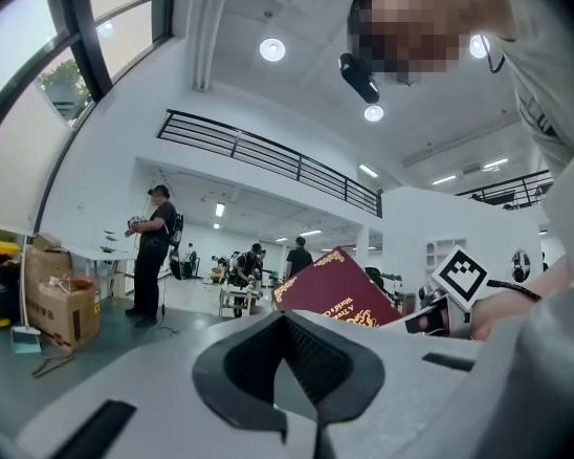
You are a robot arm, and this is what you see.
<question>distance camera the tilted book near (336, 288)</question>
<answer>0.26 metres</answer>
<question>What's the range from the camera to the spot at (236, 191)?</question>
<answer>3.33 metres</answer>
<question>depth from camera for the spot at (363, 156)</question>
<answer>5.09 metres</answer>
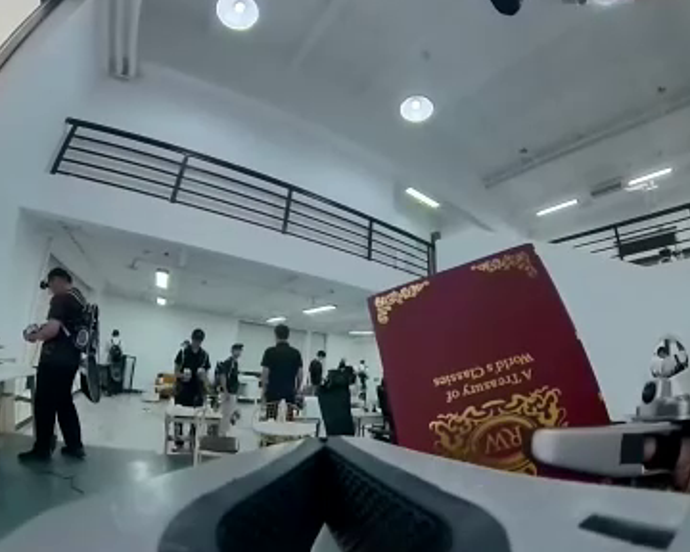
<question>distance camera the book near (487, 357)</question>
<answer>0.21 metres</answer>
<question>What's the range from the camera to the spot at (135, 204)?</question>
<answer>2.85 metres</answer>
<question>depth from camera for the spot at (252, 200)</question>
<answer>3.92 metres</answer>
